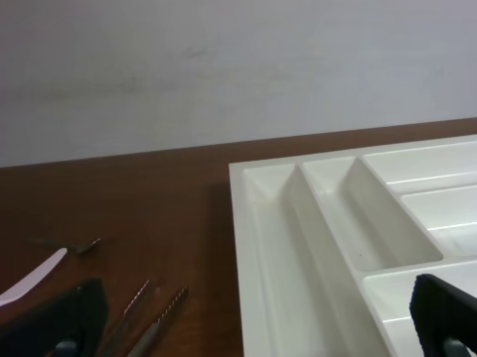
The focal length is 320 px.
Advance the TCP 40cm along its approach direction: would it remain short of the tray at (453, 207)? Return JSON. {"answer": false}
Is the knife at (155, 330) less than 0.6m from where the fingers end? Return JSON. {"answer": true}
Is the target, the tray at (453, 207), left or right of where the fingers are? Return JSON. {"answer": "right"}
